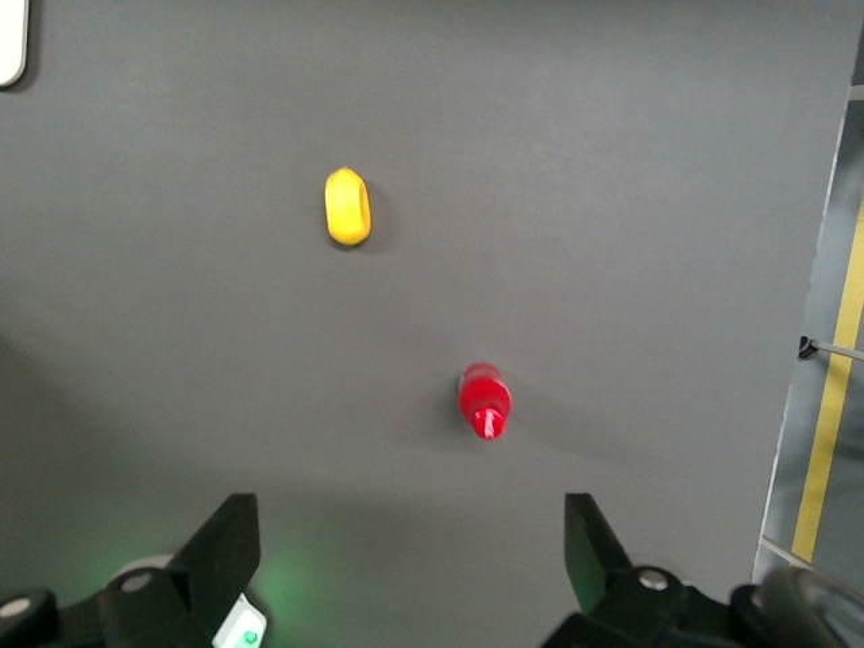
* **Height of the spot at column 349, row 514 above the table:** 0.0 centimetres
